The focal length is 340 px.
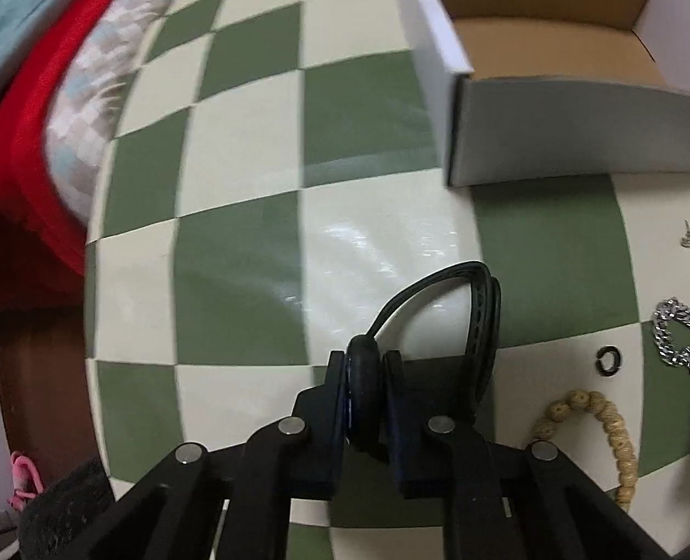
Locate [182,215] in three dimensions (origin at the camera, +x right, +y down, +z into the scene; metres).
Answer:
(-0.089, -0.035, 0.166)

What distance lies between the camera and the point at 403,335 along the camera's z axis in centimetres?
13.1

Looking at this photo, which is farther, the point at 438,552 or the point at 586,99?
the point at 438,552

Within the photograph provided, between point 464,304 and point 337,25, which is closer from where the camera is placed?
point 464,304

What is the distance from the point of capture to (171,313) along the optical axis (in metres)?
0.158

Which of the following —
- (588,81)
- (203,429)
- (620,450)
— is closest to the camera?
(588,81)

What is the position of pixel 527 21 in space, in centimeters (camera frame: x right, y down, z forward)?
(10.7, -15.6, 13.4)

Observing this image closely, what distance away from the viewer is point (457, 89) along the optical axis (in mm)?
73

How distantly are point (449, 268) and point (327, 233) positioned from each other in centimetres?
5.4

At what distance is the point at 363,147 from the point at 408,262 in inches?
2.29

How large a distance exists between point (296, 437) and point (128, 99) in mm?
279

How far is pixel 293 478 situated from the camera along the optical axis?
62 mm

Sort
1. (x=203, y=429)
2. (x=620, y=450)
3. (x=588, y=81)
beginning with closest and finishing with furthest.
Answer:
(x=588, y=81) → (x=620, y=450) → (x=203, y=429)

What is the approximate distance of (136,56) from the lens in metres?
0.216

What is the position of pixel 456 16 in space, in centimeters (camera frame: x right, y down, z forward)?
(6.3, -15.5, 14.3)

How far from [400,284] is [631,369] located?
0.114 metres

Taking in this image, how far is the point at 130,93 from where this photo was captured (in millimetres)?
203

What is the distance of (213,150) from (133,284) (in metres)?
0.090

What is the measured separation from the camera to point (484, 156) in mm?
108

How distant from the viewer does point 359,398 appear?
0.092m

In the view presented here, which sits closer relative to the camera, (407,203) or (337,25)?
(407,203)

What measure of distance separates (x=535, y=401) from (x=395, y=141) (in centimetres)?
12.9

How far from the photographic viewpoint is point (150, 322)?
0.161 m
